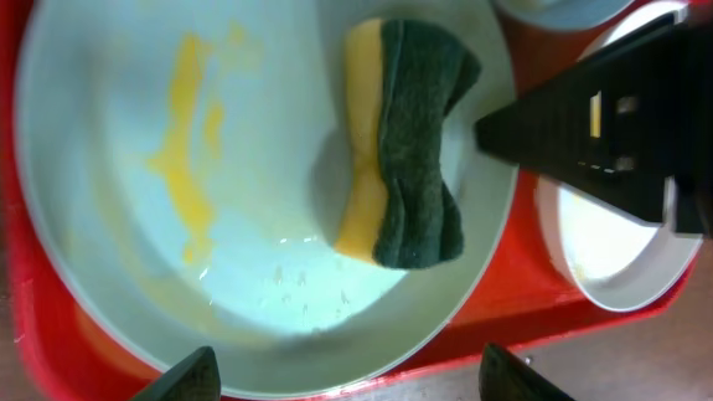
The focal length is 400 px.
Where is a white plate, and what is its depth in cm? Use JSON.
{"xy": [186, 193], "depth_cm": 14.7}
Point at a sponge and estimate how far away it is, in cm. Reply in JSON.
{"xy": [413, 70], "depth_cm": 15.3}
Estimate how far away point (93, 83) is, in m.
0.125
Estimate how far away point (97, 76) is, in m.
0.125
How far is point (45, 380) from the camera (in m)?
0.121
